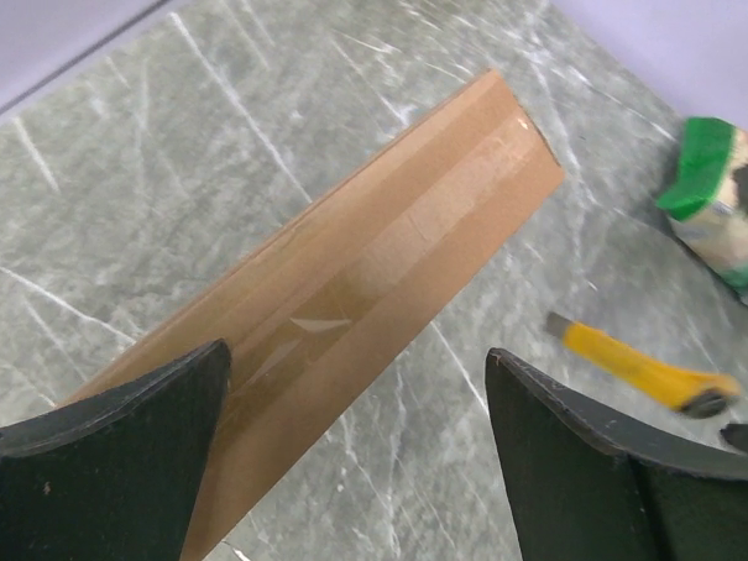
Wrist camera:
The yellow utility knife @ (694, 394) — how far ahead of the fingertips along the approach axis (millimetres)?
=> Around 59 mm
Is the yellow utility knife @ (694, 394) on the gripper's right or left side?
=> Right
